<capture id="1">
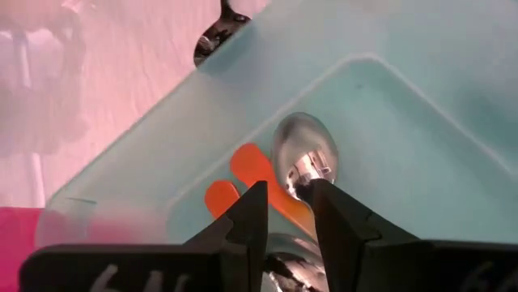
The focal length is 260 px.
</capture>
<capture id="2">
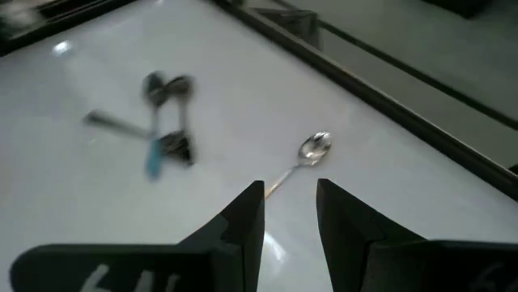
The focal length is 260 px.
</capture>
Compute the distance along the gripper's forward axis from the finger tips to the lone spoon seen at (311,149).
Roughly 25.1cm.
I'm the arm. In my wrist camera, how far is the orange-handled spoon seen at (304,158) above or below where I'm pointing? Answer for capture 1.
0.8cm up.
